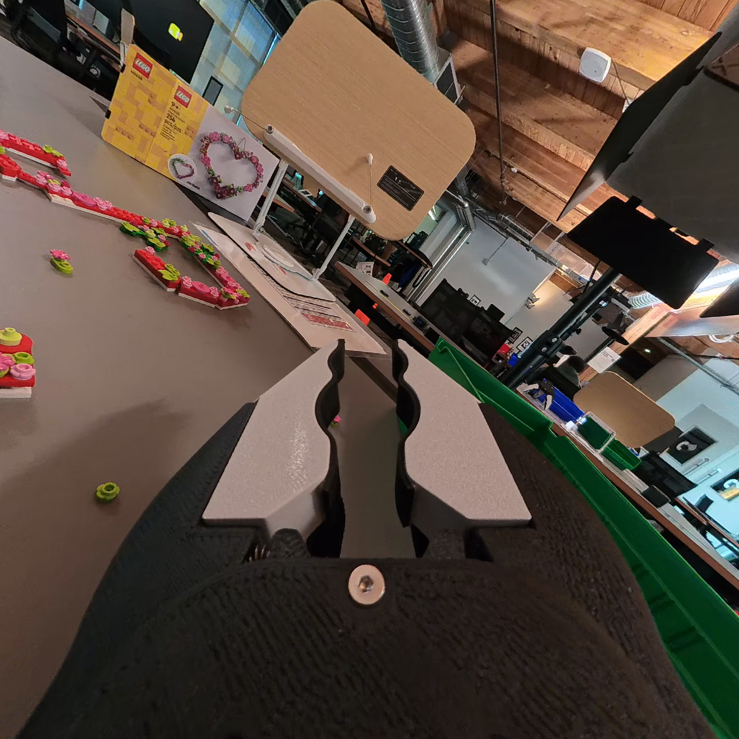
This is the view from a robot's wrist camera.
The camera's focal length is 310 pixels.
> How far is the grey table seen at column 120, row 360 from where the picture was taken?
A) 19 centimetres
B) 9 centimetres
A
> How far from the camera would you say the surface at column 27, row 7 is?
A) 230 centimetres
B) 418 centimetres
A
> Depth of the surface at column 697, row 311 from the viewer?
A) 250 centimetres
B) 444 centimetres
C) 141 centimetres
B
> Camera-to-surface at column 707, row 228 range?
A) 8 centimetres
B) 38 centimetres
C) 18 centimetres
B
> Can you see whether the surface at column 403, row 389 or the surface at column 400, row 132 is farther from the camera?
A) the surface at column 403, row 389
B) the surface at column 400, row 132
B
> Can you tell how far the surface at column 732, row 540 is from the camera?
A) 734 centimetres
B) 102 centimetres
C) 380 centimetres
D) 197 centimetres
C
